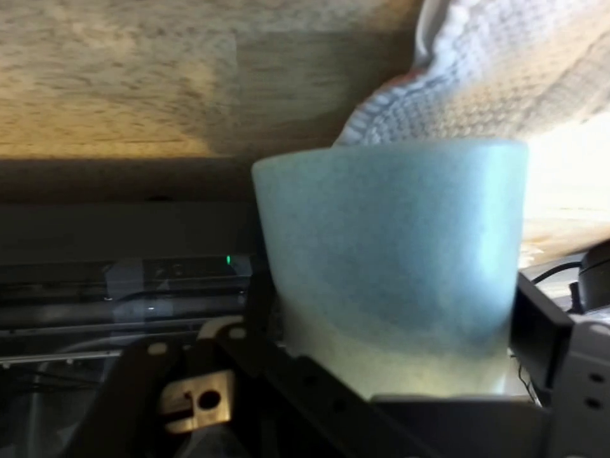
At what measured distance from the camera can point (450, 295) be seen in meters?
0.12

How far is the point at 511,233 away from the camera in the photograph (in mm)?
124

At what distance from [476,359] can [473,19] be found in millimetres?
99

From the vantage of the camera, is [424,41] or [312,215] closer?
[312,215]

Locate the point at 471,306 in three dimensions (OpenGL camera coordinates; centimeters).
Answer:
(4.3, -2.0, -12.1)

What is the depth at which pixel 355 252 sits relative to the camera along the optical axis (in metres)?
0.12

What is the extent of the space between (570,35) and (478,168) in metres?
0.08

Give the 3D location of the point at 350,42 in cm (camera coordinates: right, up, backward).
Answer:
(1.5, 6.1, -15.3)

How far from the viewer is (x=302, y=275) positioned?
0.13 meters

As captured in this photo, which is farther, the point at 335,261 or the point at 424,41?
the point at 424,41

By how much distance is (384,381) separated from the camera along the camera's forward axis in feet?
0.40

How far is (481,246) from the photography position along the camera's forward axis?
11.7 centimetres

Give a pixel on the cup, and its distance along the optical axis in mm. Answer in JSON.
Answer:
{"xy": [393, 235], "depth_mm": 112}

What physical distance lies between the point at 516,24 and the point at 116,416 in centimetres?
15.1

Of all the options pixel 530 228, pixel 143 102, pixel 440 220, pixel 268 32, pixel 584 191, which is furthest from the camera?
pixel 530 228

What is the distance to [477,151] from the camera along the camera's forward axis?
0.11 meters

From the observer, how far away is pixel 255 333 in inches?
4.60

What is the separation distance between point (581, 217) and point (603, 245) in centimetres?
11.5
